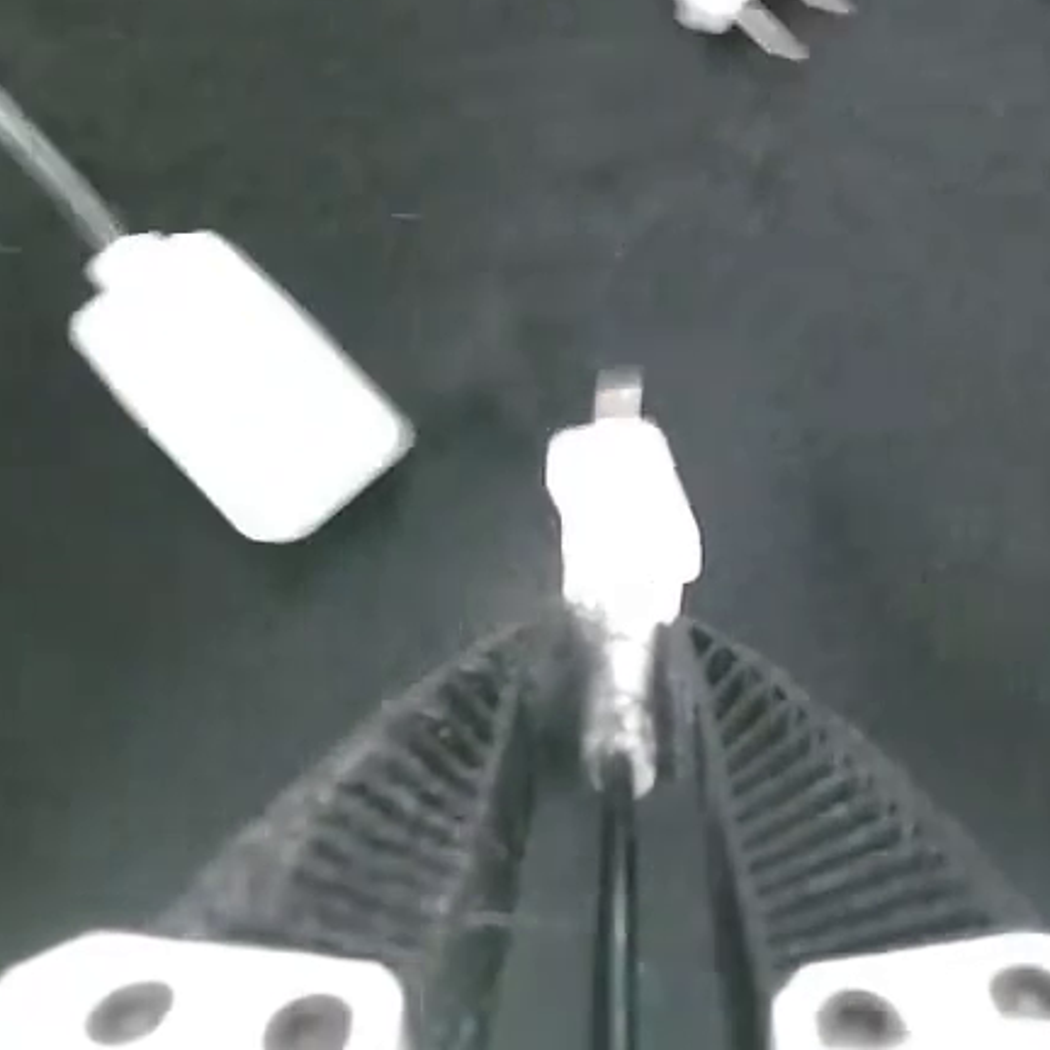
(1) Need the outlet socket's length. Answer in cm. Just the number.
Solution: 5.8
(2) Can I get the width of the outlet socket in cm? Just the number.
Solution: 3.4
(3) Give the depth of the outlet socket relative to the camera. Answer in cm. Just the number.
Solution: 19.3
